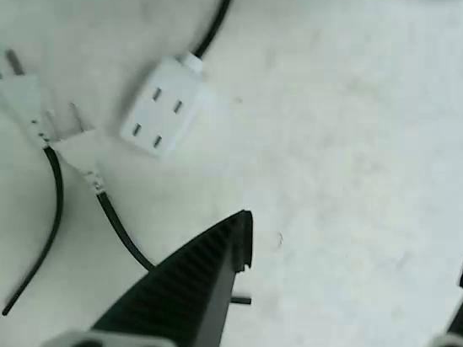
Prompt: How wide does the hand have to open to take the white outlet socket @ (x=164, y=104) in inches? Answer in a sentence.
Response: Edge to edge, the white outlet socket @ (x=164, y=104) spans 1.3 inches.

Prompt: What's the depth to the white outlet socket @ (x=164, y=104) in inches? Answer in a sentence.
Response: Along the camera's viewing axis, the white outlet socket @ (x=164, y=104) is 8.6 inches out.

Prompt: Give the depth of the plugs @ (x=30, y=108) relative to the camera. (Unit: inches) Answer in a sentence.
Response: The plugs @ (x=30, y=108) lies at roughly 8.8 inches from the camera.

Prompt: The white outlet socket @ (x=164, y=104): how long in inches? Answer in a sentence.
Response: Measured end to end, the white outlet socket @ (x=164, y=104) is approximately 2.5 inches.

